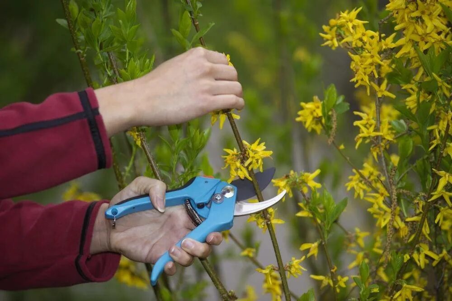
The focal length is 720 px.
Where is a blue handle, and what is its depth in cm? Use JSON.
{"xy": [202, 230], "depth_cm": 78.7}
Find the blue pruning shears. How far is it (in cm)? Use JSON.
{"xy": [203, 207], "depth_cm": 81.6}
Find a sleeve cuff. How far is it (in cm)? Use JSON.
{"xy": [96, 261], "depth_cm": 89.6}
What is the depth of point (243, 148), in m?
0.798
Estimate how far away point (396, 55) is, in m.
0.803
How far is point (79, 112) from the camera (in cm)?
69.6
